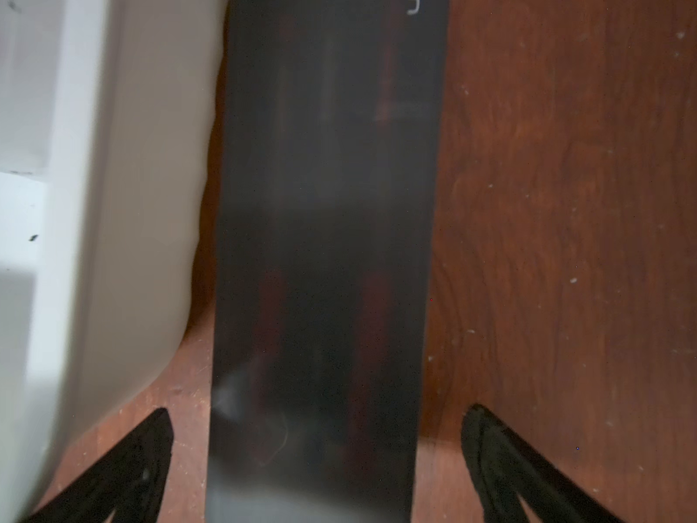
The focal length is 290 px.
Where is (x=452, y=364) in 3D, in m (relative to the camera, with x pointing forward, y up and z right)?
(0.112, -0.035, 0.037)

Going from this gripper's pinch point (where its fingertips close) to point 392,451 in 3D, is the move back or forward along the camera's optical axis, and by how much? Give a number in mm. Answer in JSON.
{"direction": "forward", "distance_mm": 18}

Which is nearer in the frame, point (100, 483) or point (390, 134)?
point (100, 483)

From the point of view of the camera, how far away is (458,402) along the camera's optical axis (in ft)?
0.37

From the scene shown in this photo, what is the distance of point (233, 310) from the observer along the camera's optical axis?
11.2cm

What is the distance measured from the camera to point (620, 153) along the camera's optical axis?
0.11 metres

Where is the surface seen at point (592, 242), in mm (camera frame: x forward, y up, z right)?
(109, 6, 82)

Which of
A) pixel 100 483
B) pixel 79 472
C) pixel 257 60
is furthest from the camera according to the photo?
pixel 79 472

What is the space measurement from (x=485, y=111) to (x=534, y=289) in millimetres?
61

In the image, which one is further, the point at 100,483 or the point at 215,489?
the point at 215,489

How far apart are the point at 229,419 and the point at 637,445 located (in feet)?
0.48

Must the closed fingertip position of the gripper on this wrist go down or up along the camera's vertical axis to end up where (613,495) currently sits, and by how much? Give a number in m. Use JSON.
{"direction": "down", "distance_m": 0.026}

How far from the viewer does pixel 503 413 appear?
0.369ft

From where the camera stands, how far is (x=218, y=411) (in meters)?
0.12

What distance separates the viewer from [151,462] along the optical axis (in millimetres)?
76

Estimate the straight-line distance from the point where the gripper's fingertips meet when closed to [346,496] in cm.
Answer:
4.1

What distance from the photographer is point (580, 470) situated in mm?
112

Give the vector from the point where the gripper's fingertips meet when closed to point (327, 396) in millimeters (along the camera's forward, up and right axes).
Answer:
(17, 1, 0)

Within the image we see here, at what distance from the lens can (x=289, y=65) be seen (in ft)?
0.34

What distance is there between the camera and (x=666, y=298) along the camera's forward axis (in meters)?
0.11

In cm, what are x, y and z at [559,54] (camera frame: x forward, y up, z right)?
(10.7, 6.6, 7.2)

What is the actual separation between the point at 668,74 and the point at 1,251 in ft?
0.89

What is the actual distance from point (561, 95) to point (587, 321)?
7.3 cm

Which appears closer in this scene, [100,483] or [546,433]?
[100,483]

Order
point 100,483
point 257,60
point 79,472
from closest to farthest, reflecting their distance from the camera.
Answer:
1. point 100,483
2. point 257,60
3. point 79,472

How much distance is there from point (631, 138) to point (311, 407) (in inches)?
5.58

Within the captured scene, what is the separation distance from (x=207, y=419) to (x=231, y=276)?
5.9cm
